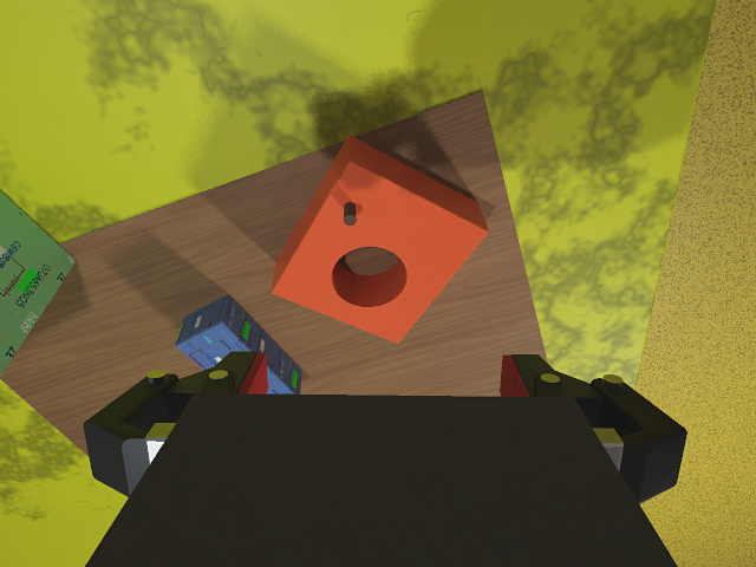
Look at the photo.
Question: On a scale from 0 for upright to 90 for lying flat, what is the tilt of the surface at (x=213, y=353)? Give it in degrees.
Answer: 90

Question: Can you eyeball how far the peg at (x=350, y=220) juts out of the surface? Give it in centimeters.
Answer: 1.2

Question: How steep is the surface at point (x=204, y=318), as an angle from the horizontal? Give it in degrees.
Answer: 90

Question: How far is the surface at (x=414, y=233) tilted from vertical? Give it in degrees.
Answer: 90

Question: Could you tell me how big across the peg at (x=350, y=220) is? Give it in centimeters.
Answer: 0.6

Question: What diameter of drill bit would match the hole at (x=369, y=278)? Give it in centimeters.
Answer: 4.1

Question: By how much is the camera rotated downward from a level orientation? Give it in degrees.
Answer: 53

